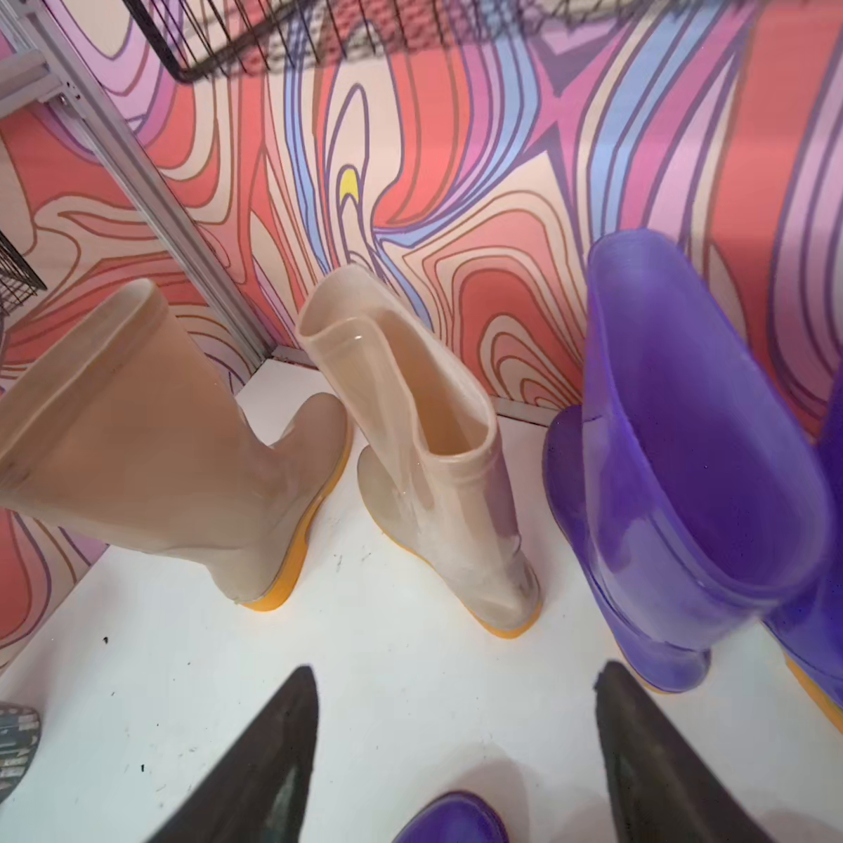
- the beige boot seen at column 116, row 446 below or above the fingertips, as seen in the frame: above
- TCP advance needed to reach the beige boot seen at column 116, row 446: 20 centimeters
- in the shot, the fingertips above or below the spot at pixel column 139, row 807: above
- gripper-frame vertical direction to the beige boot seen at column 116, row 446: down
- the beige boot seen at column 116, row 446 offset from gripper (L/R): 22 centimeters to the left
